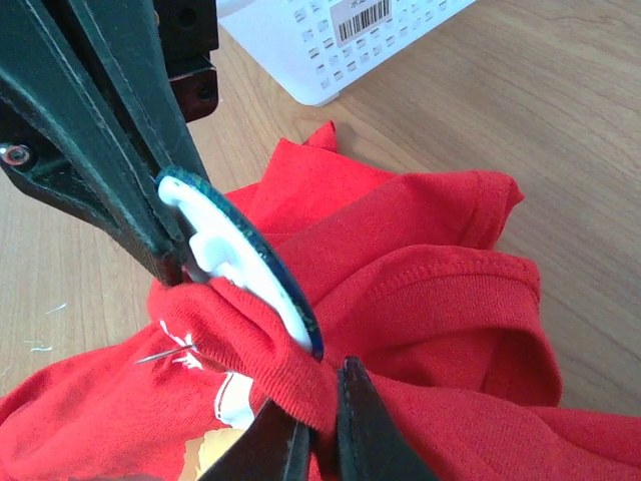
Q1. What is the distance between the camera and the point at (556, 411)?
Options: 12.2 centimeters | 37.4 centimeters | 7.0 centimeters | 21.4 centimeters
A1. 12.2 centimeters

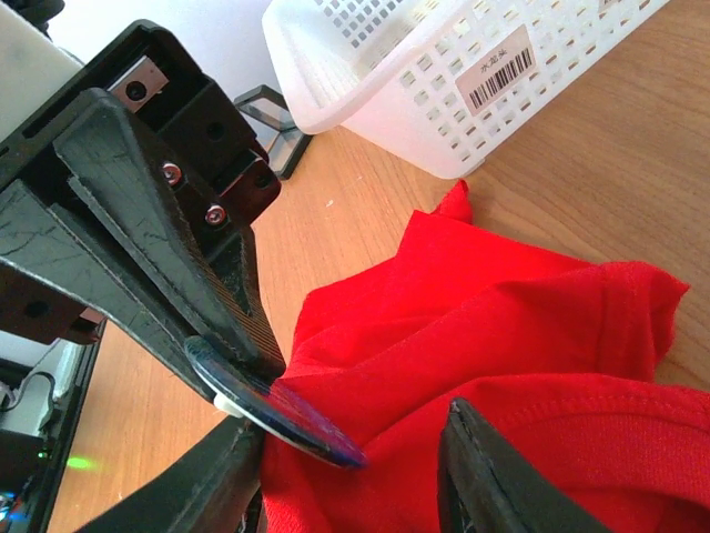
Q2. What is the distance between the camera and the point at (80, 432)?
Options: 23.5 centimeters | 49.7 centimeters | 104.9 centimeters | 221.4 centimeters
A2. 49.7 centimeters

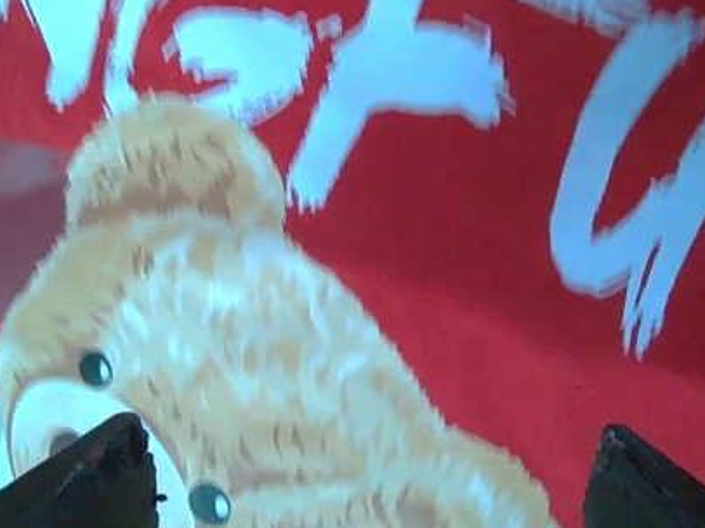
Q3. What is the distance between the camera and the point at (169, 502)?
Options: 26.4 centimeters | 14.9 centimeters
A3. 14.9 centimeters

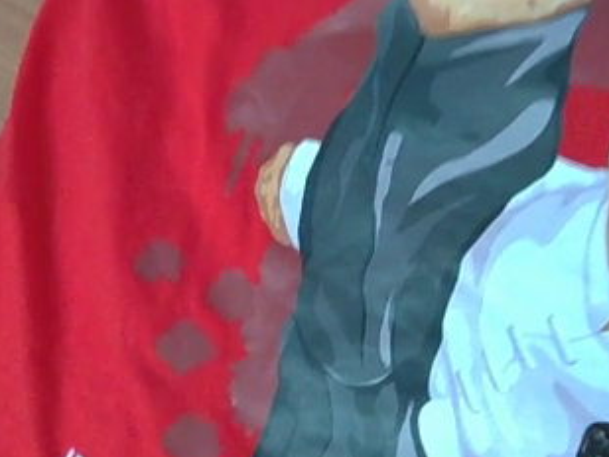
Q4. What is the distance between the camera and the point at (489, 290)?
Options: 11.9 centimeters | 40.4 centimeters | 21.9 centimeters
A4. 21.9 centimeters

